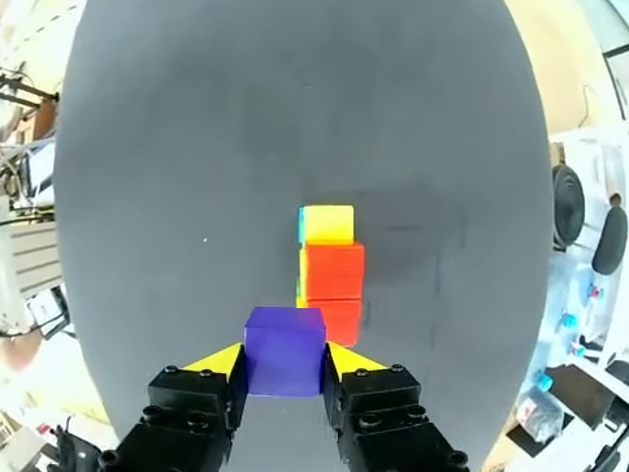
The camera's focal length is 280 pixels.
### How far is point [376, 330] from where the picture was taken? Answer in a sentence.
I'd estimate 27.5 cm.

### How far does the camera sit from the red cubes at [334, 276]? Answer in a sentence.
The depth is 14.6 cm.

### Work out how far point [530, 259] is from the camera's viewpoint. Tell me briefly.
Looks like 27.9 cm.

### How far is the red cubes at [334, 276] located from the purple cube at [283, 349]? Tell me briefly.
Straight line: 6.2 cm.

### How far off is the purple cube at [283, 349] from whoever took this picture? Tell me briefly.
Looks like 9.0 cm.

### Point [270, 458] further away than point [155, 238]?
Yes.

